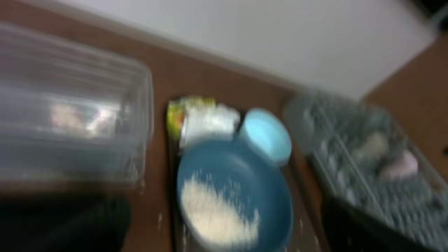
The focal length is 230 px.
Alignment check: must the light-blue bowl at [263, 132] move left or right in the picture to be in line with the fixed gripper?
a) right
b) left
-> b
How far should the dark-blue bowl at [221, 158] move left/right, up/down and forward/back, in the camera's frame, to reach where the light-blue bowl at [263, 132] is?
a) right 9.4 cm, up 4.4 cm, forward 10.7 cm
b) left 9.4 cm, down 4.4 cm, forward 10.7 cm
c) right 9.4 cm, down 4.4 cm, forward 10.7 cm
d) left 9.4 cm, up 4.4 cm, forward 10.7 cm
-> a
